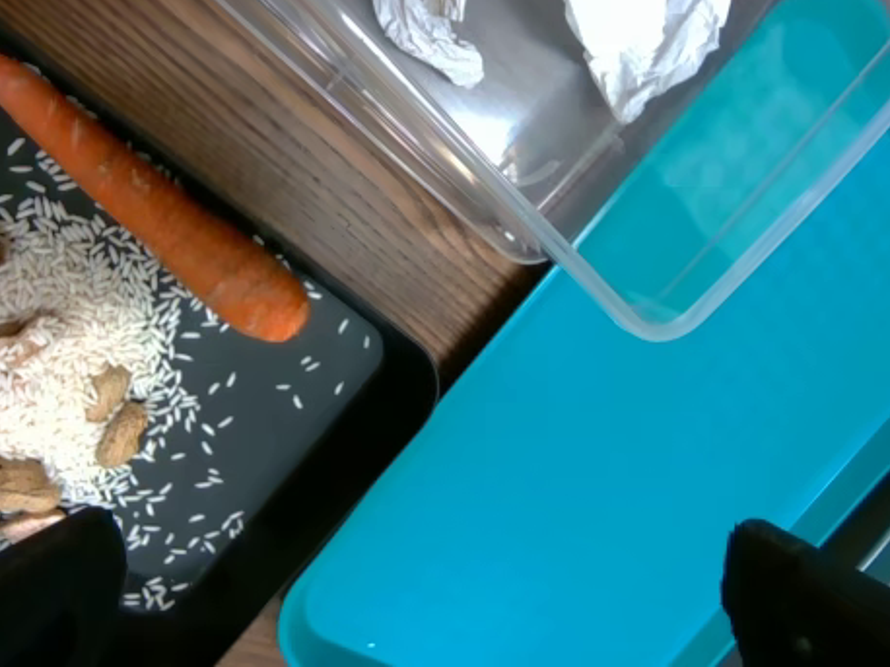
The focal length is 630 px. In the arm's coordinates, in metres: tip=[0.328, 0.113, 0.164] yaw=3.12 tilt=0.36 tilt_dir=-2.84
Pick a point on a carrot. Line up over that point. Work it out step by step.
Carrot: pixel (218, 261)
Going straight down, the gripper lands at: (286, 284)
Error right in the picture ≈ -0.022 m
Error up in the picture ≈ 0.010 m
Picture right, in the arm's axes = (cos(yaw), sin(yaw)) = (cos(3.12), sin(3.12)) = (-1.000, 0.022)
Picture up, in the arm's axes = (-sin(yaw), cos(yaw)) = (-0.022, -1.000)
Move = error right × picture right + error up × picture up = -0.022 × (-1.000, 0.022) + 0.010 × (-0.022, -1.000) = (0.022, -0.010) m
Goal = tip + move = (0.328, 0.113) + (0.022, -0.010) = (0.350, 0.103) m
Distance to move = √(0.022² + (-0.010)²) = 0.024 m
Lined up to begin with (within 0.02 m)? 0.024 ≥ 0.02, so no
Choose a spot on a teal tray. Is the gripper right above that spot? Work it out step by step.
Teal tray: pixel (525, 551)
Going straight down, the gripper lands at: (286, 284)
Error right in the picture ≈ 0.121 m
Error up in the picture ≈ -0.169 m
Picture right, in the arm's axes = (cos(yaw), sin(yaw)) = (cos(3.12), sin(3.12)) = (-1.000, 0.022)
Picture up, in the arm's axes = (-sin(yaw), cos(yaw)) = (-0.022, -1.000)
Move = error right × picture right + error up × picture up = 0.121 × (-1.000, 0.022) + (-0.169) × (-0.022, -1.000) = (-0.117, 0.172) m
Goal = tip + move = (0.328, 0.113) + (-0.117, 0.172) = (0.211, 0.285) m
Distance to move = √((-0.117)² + 0.172²) = 0.208 m
Lined up (within 0.02 m)? 0.208 ≥ 0.02, so no
